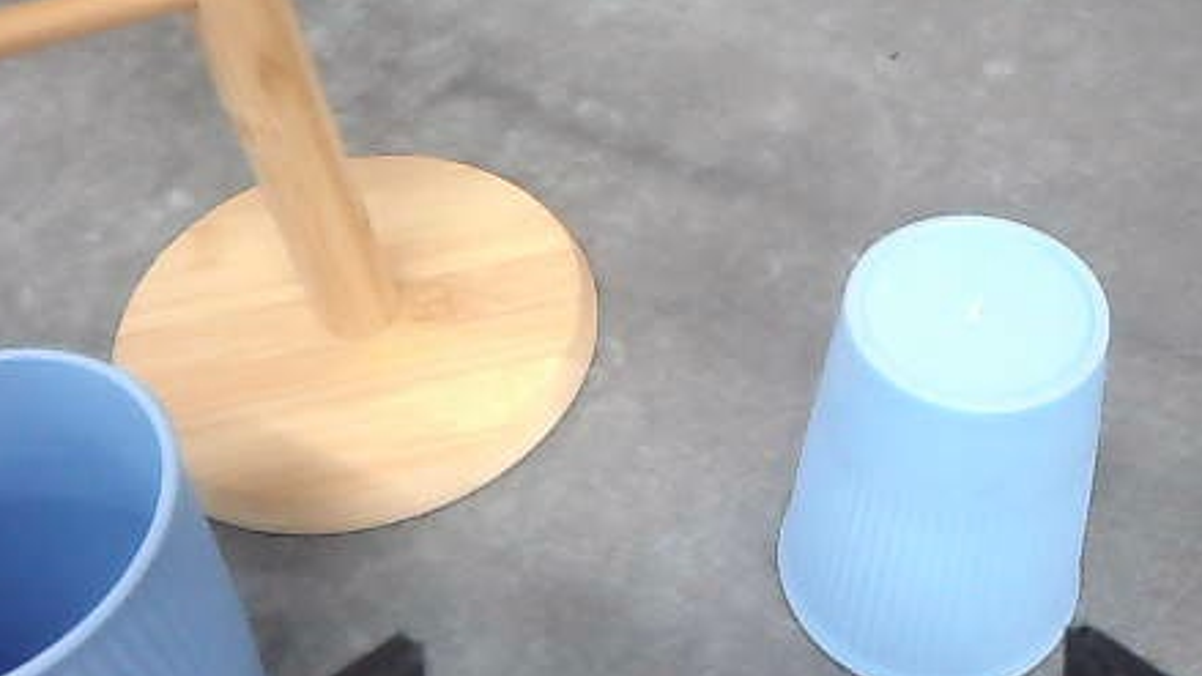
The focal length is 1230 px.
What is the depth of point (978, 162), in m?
0.454
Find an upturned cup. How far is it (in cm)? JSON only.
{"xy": [945, 458], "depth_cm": 26.3}
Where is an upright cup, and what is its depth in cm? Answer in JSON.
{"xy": [17, 581], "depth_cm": 29.9}
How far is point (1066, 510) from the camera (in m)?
0.290
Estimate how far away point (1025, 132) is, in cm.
46.5
